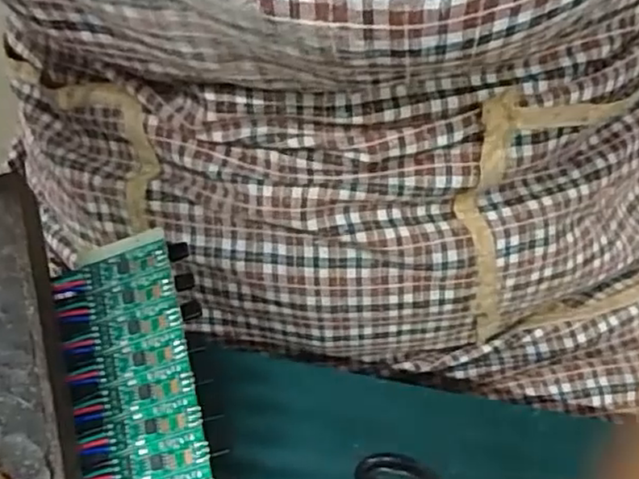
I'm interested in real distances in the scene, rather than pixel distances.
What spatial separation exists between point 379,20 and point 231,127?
104 mm

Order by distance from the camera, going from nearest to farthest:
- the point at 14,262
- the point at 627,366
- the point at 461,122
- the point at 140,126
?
the point at 14,262 < the point at 461,122 < the point at 140,126 < the point at 627,366

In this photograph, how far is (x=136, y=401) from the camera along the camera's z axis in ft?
0.68

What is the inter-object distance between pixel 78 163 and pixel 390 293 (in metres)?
0.14

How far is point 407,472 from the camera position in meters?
0.17

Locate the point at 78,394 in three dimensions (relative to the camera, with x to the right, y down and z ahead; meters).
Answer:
(-0.081, 0.052, 0.210)

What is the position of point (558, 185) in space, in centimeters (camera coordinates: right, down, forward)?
(10.0, -2.1, 27.8)

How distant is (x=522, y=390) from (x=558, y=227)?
0.08 metres

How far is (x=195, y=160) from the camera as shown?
0.853 feet

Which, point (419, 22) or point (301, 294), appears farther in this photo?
point (301, 294)

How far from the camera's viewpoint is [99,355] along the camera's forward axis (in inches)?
8.52

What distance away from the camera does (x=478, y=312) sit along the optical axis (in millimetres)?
287

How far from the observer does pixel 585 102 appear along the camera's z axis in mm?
255

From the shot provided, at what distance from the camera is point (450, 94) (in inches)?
9.81

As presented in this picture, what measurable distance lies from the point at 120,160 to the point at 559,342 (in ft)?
0.72

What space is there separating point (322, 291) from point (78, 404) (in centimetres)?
11.0

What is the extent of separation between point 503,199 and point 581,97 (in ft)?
0.15

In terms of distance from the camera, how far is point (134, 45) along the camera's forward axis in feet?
0.69

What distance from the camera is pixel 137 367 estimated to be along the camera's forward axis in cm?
21.2

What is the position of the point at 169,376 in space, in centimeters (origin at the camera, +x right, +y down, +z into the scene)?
(-5.0, 4.6, 20.8)

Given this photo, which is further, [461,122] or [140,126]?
[140,126]

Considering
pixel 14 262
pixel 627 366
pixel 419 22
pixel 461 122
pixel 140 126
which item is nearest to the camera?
pixel 419 22

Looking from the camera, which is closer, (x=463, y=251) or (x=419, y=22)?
(x=419, y=22)
